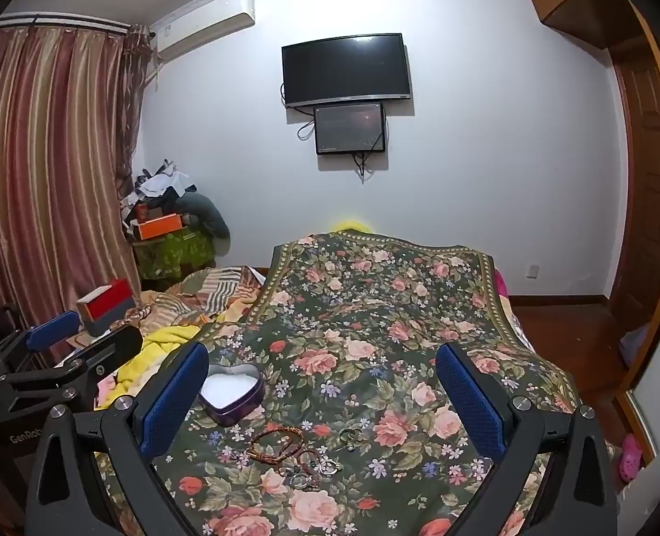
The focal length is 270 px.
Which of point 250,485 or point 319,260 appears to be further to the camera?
point 319,260

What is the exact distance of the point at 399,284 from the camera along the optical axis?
77.0 cm

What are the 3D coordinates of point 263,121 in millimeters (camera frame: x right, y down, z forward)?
(-407, -926, 1506)

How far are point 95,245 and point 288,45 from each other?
1766mm

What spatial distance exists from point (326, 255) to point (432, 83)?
1235 millimetres

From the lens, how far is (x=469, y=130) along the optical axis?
4.179 feet

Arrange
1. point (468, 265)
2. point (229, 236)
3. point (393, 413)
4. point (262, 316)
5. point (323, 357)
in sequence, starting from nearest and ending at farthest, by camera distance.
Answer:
point (393, 413), point (323, 357), point (262, 316), point (468, 265), point (229, 236)

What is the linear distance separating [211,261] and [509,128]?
2208 millimetres

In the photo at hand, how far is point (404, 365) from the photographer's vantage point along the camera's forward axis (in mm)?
372

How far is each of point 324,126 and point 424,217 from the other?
77.7cm

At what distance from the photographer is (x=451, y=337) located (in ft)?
1.939

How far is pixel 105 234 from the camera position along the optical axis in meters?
1.354

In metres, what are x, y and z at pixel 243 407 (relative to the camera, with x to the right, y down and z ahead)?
(-0.112, 0.182, 0.311)

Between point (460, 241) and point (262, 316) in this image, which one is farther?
point (460, 241)

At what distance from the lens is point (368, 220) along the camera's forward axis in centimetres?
161.4

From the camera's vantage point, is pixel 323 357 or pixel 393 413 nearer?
pixel 393 413

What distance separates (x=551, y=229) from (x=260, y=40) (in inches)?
89.77

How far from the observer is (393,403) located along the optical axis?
1.067ft

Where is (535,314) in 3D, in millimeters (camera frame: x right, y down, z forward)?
(1416, 315, 1464)

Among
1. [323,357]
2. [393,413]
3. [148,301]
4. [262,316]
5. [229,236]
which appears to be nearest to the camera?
[393,413]

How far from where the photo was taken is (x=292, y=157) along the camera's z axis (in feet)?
5.131

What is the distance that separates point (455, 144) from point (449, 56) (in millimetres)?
572

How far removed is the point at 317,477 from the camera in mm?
234
